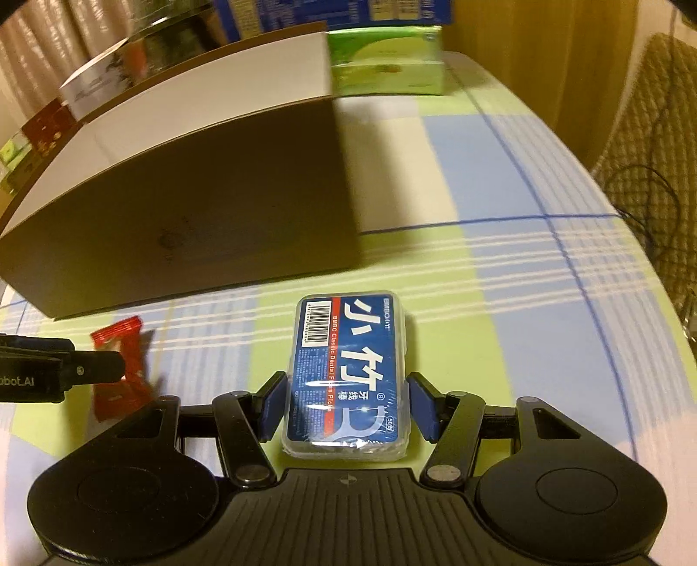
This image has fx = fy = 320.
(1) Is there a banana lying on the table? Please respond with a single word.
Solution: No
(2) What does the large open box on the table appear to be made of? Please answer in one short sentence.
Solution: It appears to be made of cardboard.
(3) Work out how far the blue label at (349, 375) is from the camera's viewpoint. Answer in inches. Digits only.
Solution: 4.9
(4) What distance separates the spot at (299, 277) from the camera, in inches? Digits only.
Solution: 8.6
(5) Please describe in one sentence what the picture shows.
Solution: A black robotic gripper is positioned around a small clear case with a blue label on a table with a plaid covering, with a large open box, a small red packet and other packages nearby.
